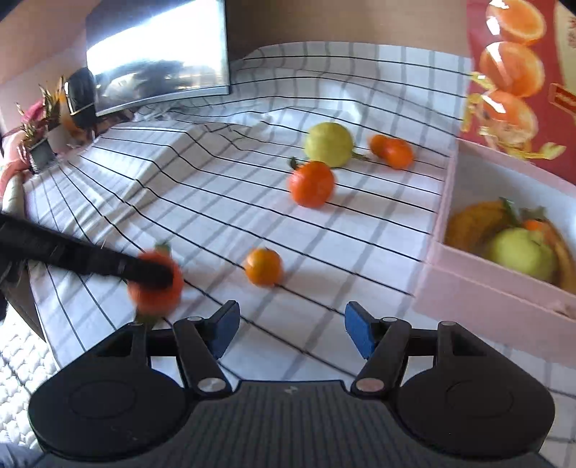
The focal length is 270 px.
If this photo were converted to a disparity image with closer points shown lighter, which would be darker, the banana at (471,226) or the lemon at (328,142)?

The lemon.

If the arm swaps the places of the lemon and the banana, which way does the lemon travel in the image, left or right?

Right.

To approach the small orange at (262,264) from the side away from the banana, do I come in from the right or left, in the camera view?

Left.

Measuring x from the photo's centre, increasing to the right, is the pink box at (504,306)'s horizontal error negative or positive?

Positive.

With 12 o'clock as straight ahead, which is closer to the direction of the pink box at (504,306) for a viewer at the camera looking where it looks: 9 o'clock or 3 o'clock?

3 o'clock.

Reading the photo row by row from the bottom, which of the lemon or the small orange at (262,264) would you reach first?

The small orange.

